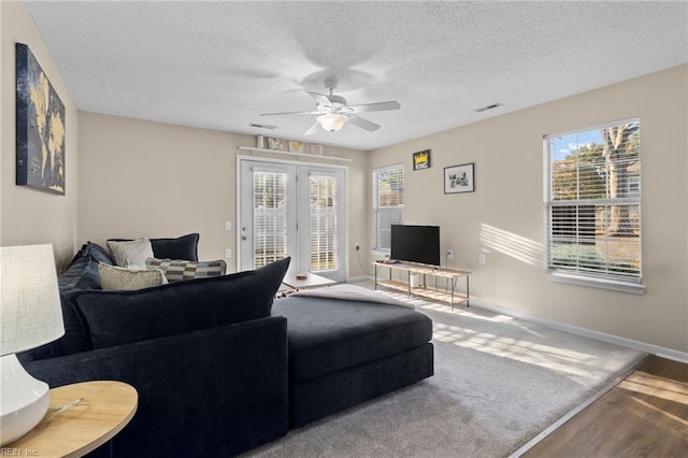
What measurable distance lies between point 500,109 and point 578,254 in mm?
1852

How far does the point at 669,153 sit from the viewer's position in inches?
117

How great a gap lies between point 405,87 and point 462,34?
3.23ft

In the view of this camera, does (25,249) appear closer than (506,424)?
Yes

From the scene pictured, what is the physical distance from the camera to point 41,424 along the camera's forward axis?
1.07 m

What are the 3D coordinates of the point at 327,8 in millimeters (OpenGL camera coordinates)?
(-103, 1367, -2125)

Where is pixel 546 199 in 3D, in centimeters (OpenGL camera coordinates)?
(230, 34, -390)

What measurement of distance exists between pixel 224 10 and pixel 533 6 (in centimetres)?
192

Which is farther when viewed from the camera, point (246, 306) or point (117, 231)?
point (117, 231)

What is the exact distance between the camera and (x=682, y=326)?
115 inches

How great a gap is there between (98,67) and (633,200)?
16.2 ft

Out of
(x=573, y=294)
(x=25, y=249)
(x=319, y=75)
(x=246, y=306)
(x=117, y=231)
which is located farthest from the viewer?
(x=117, y=231)

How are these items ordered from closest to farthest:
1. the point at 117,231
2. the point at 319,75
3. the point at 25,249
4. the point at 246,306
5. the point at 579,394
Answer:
the point at 25,249 → the point at 246,306 → the point at 579,394 → the point at 319,75 → the point at 117,231

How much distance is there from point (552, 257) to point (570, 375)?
5.21 ft

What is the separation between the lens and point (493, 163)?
4398 mm

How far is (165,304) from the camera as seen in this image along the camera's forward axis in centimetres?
156

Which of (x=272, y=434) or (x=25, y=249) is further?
(x=272, y=434)

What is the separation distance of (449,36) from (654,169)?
2270 mm

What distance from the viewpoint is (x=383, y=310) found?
256 centimetres

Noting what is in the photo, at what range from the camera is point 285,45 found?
256 cm

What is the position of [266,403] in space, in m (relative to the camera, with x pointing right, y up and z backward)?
(-0.41, -0.91, -1.79)

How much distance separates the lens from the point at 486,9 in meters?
2.14

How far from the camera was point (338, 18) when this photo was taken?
2.23 metres
